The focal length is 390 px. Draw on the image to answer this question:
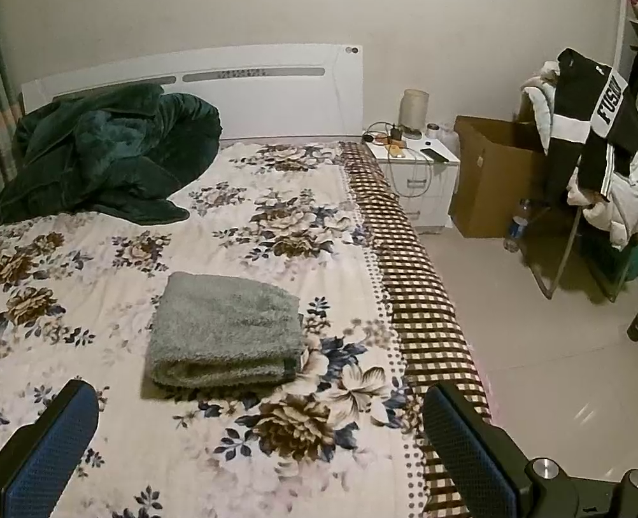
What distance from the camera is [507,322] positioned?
1615mm

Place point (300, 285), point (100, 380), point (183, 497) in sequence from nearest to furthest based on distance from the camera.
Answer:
1. point (183, 497)
2. point (100, 380)
3. point (300, 285)

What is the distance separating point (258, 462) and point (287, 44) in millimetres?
1691

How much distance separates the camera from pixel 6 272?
0.934 m

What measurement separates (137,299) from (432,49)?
5.892 feet

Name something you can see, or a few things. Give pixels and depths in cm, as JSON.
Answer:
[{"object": "flowered bedspread", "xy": [58, 285], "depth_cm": 92.6}, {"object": "nightstand", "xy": [421, 177], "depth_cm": 183.1}, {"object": "cardboard box", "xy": [498, 177], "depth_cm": 183.3}]

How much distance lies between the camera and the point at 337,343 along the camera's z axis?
0.852m

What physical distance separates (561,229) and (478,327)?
38.95 inches

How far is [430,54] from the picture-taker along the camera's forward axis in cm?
177.3

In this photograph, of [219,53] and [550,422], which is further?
[219,53]

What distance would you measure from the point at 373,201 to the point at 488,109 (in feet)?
3.970

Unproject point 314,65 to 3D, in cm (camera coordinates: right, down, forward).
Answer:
(0.3, -91.5, 170.6)

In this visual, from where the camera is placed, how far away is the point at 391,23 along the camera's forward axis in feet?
5.437

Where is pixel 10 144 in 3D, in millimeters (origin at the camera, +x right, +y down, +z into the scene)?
(-1558, -622, 1496)

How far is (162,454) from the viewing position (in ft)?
2.009

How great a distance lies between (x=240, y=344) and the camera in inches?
27.01

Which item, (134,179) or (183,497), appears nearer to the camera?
(183,497)

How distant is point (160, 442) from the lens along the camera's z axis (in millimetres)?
627
